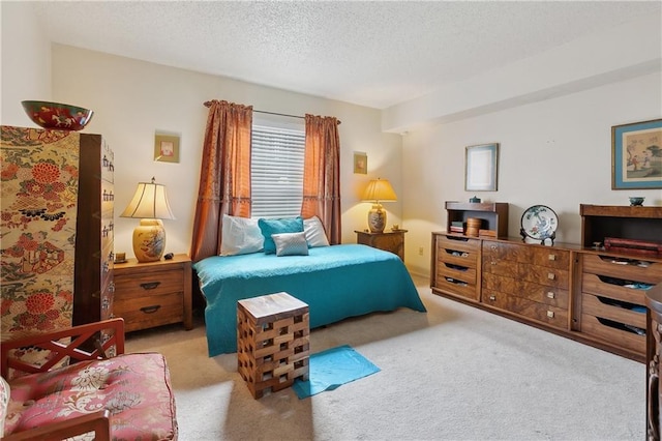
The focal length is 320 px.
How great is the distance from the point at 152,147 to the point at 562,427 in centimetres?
376

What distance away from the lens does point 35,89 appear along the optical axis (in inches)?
90.6

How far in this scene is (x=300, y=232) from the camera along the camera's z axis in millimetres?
3617

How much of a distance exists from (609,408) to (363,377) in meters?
1.38

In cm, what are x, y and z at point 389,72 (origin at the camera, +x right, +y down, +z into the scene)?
(62, -156, 336)

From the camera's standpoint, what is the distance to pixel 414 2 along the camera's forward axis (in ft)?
7.07

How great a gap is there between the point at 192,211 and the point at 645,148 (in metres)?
4.16

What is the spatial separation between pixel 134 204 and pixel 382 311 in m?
2.53

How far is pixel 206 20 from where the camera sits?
2.38 meters

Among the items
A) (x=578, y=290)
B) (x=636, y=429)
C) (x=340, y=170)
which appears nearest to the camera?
(x=636, y=429)

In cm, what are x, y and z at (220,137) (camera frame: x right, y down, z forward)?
(-117, -89, 339)

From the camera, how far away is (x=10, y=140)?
146cm

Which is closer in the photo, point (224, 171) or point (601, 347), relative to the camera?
point (601, 347)

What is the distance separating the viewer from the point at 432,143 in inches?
177

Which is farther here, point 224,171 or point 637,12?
point 224,171

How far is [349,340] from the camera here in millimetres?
2666

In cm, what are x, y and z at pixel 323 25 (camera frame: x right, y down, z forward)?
(-6, -149, 244)

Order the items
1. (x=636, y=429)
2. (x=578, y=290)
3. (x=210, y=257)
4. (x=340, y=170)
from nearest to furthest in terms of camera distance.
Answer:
(x=636, y=429) < (x=578, y=290) < (x=210, y=257) < (x=340, y=170)

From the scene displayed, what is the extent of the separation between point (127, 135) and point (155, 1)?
1.32 m

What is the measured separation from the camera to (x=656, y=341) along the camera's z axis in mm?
1006

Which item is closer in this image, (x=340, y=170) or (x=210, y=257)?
(x=210, y=257)

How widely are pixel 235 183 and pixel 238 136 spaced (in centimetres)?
53

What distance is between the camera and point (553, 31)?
251 centimetres
